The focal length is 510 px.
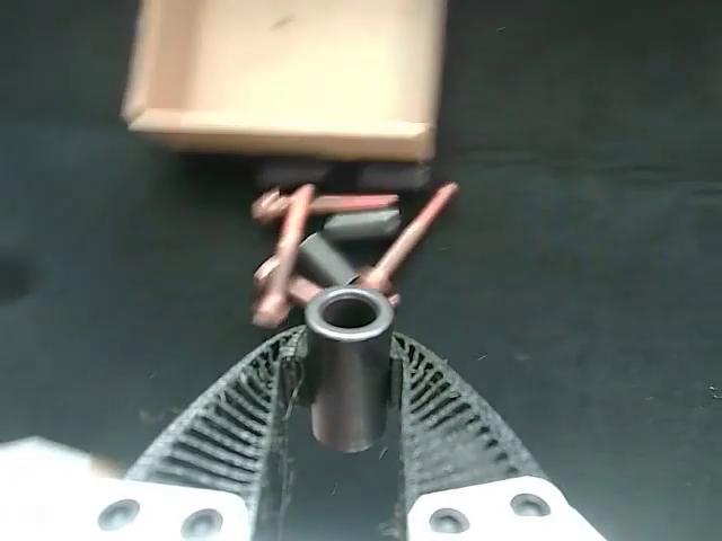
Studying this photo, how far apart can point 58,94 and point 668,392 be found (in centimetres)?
41.1

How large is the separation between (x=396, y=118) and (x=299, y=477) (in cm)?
20.6

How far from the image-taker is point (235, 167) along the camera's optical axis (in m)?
0.312

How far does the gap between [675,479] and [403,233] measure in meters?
0.178

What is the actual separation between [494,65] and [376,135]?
9.4 cm

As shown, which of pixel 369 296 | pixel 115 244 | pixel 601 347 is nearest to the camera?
pixel 369 296

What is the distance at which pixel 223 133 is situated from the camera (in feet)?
0.888

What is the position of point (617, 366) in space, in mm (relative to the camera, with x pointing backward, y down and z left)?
(-258, 52, -131)

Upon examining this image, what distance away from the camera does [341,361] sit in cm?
11.2

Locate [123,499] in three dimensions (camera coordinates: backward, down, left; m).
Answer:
(-0.075, 0.035, 0.034)

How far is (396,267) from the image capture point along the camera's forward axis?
27.9 centimetres

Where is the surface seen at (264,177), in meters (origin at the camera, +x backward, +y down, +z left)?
(-0.304, -0.051, 0.054)

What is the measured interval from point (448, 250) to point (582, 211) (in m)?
0.072

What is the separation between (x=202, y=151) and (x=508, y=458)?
0.275 m

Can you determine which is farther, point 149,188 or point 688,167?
point 149,188

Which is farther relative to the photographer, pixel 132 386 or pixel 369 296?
pixel 132 386

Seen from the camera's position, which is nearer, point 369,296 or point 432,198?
point 369,296

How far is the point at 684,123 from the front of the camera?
0.269m

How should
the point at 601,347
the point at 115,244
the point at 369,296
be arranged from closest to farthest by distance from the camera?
the point at 369,296 → the point at 601,347 → the point at 115,244

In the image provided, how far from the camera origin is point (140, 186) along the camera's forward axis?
32.2 cm

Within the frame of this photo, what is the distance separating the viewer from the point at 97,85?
0.344 meters

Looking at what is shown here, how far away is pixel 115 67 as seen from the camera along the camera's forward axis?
0.343 m

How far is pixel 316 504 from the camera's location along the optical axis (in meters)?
0.271
